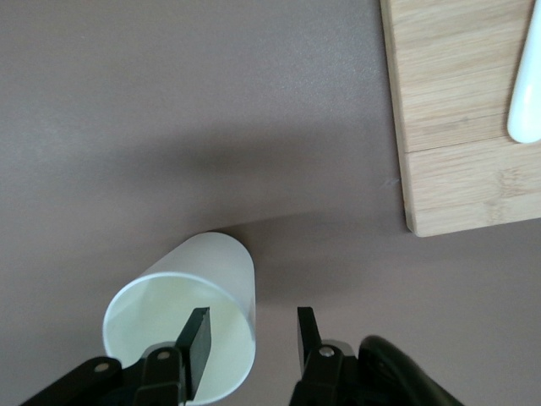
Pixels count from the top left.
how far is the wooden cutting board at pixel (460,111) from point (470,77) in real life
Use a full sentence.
In the real scene, point (470,77) and the wooden cutting board at pixel (460,111) are separated by 19 mm, point to point.
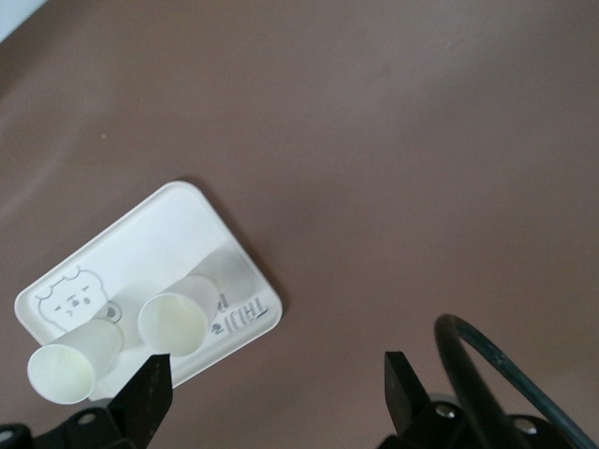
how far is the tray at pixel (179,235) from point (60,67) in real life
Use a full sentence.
In the real scene, point (60,67) and the tray at pixel (179,235) are separated by 232 mm, point to point.
